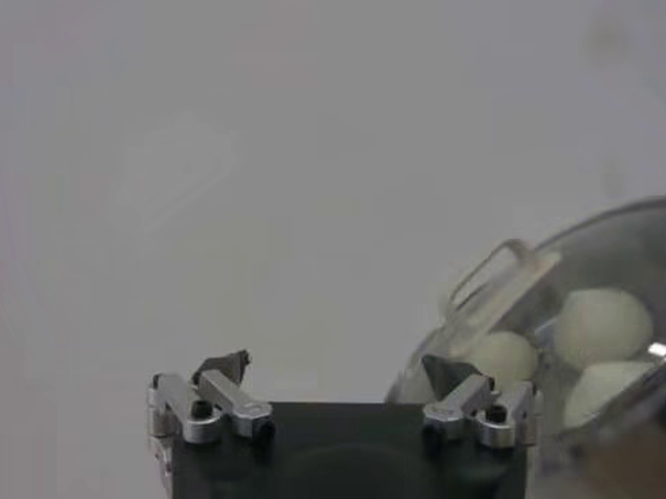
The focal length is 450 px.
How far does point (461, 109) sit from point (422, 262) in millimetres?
239

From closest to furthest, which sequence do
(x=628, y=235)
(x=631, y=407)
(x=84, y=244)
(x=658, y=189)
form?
(x=631, y=407) < (x=628, y=235) < (x=84, y=244) < (x=658, y=189)

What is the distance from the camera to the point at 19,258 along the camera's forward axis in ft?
2.068

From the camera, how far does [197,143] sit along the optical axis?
0.655 metres

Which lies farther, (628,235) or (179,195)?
(179,195)

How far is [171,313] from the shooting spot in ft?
2.101

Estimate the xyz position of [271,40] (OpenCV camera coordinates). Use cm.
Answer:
(-9.3, -31.6, 66.9)

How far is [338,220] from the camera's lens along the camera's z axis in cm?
66.0

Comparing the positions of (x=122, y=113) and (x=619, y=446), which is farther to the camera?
(x=122, y=113)

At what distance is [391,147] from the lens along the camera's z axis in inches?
26.33

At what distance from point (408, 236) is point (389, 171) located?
0.101 m

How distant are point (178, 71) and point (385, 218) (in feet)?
1.249

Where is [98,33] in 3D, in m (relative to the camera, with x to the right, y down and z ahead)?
(-0.353, -0.325, 0.655)

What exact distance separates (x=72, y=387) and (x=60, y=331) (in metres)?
0.082

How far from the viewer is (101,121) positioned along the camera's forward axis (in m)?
0.649

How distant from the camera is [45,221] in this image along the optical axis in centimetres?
63.6

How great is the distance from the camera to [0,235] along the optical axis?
63.0cm

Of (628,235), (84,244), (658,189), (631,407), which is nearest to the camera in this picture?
(631,407)

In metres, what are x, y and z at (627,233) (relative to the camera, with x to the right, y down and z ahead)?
(0.256, -0.014, 0.394)

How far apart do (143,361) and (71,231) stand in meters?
0.217

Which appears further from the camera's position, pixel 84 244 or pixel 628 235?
pixel 84 244

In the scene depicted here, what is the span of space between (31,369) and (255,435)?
0.635m

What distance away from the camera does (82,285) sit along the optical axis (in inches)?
24.97
